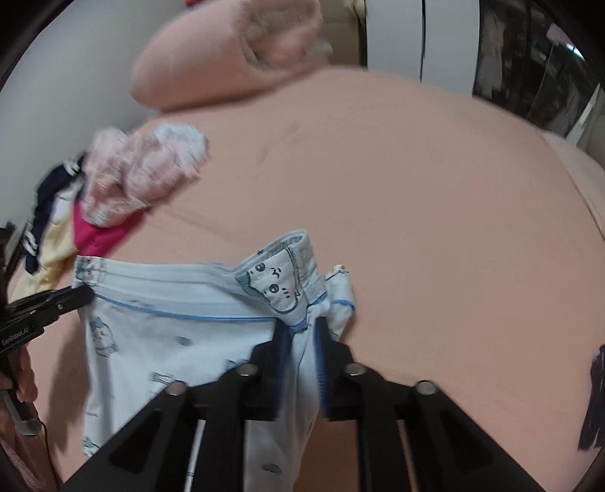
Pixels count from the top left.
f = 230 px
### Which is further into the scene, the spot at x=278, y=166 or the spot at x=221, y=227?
The spot at x=278, y=166

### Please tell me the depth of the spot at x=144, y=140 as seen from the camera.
About 30.2 centimetres

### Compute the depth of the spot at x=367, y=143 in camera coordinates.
About 35.4 centimetres

